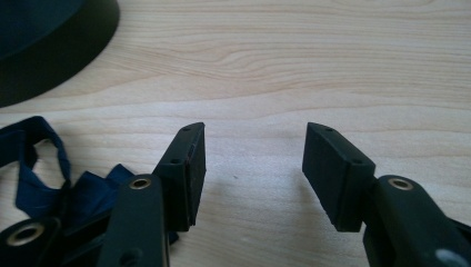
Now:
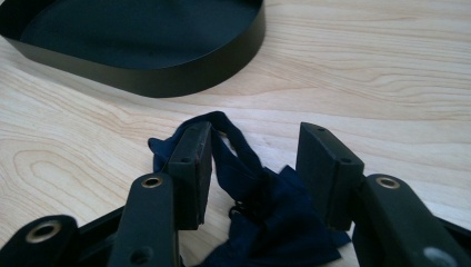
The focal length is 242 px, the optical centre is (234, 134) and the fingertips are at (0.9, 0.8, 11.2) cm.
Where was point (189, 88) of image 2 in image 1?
[21, 94]
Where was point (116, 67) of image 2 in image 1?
out of view
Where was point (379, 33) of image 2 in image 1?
[232, 12]
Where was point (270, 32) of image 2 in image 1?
[124, 22]
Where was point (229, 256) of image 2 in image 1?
out of view
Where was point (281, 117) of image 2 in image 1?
[124, 112]
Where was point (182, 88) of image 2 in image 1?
[11, 94]
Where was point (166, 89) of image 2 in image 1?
out of view
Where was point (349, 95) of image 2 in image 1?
[196, 77]
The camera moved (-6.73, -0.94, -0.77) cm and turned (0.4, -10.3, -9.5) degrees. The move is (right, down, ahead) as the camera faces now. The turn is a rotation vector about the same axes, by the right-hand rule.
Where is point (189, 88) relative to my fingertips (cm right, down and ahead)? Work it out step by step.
In image 1: (21, 94)
Lens distortion: small
Corrected for the turn = (21, 94) rotated by (-0.4, 10.3, 9.5) degrees = (96, 73)
Disparity in x = 96 − 189 = -93 px
Pixels from centre = 96 − 234 = -138 px
Depth = (focal length × move right − pixels from centre × move ahead) ÷ disparity = (242 × (-6.73) − (-138) × (-0.77)) ÷ (-93) = (-1628.66 − 106.26) ÷ (-93) = -1734.92 ÷ (-93) = 18.7 cm
Right of the camera = (x − centre x) × depth ÷ focal length = (189 − 234) × 18.7 ÷ 242 = -3.5 cm
Down from the camera = (y − centre y) × depth ÷ focal length = (88 − 134) × 18.7 ÷ 242 = -3.6 cm
From the fingertips = (right, down, depth) − fingertips = (-3.5, -3.6, 18.7) − (0.9, 0.8, 11.2) = (-4.4, -4.4, 7.5) cm
Between the fingers? no
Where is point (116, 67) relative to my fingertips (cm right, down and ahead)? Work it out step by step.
In image 1: out of view, so can't triangulate
Depth by eye ≈ 16.9 cm
Right of the camera = (x − centre x) × depth ÷ focal length = (116 − 234) × 16.9 ÷ 242 = -8.2 cm
Down from the camera = (y − centre y) × depth ÷ focal length = (67 − 134) × 16.9 ÷ 242 = -4.7 cm
From the fingertips = (right, down, depth) − fingertips = (-8.2, -4.7, 16.9) − (0.9, 0.8, 11.2) = (-9.1, -5.5, 5.7) cm
Between the fingers? no
